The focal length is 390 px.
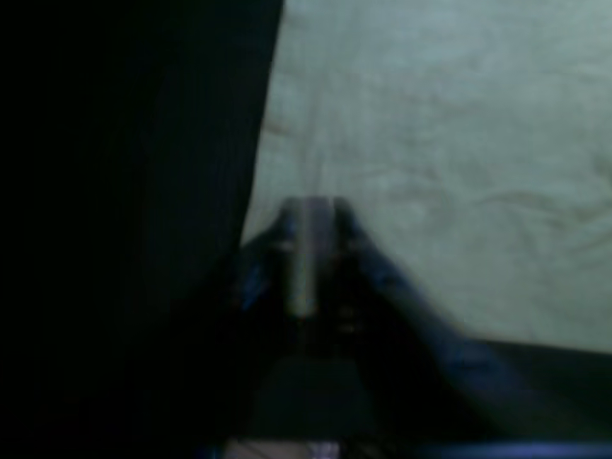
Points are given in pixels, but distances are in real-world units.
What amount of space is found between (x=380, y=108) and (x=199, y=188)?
12.4 centimetres

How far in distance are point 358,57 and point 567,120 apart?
16.2 cm

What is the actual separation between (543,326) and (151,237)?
9.37 inches

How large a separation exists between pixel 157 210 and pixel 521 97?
0.258 metres

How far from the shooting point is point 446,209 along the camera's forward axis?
0.782ft

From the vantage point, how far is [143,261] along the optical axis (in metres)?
0.201

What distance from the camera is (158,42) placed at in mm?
233

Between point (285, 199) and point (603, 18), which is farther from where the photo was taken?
point (603, 18)

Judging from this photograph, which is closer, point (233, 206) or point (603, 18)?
point (233, 206)

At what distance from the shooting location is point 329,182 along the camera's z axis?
23.0 cm

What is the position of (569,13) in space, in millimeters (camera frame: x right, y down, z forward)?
(211, -173, 307)

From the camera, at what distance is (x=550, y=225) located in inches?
9.99

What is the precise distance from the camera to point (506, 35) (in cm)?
28.6

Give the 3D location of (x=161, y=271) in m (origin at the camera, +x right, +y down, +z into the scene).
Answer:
(-0.075, 0.022, 0.201)

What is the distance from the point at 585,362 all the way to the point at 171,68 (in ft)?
1.011

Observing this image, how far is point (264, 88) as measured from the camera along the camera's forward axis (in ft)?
0.781

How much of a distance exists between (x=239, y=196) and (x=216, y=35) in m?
0.105

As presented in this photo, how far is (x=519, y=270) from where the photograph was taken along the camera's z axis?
0.241m

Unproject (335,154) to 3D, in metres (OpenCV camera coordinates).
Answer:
(0.018, -0.045, 0.235)

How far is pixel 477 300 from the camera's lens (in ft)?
0.754
